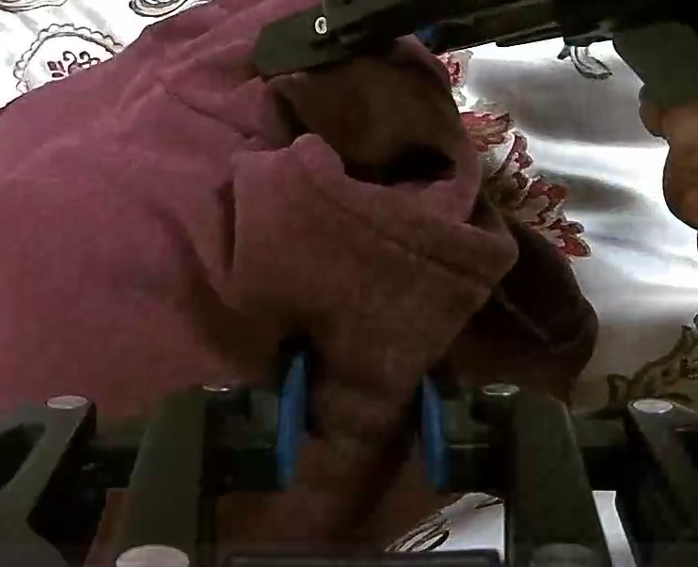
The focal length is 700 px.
**What's the range from the camera to the point at (x=525, y=156)? Use a full sentence.**
The depth of the point at (x=525, y=156) is 28.3 cm.

**What's the range from the camera to the point at (x=624, y=133)? Use a full sentence.**
The depth of the point at (x=624, y=133) is 27.0 cm.

**What's the range from the camera to the point at (x=379, y=228)? Use a full sentence.**
The depth of the point at (x=379, y=228) is 15.2 cm.

**What's the range from the camera to the point at (x=318, y=196)? Use a full sentence.**
The depth of the point at (x=318, y=196) is 15.3 cm.

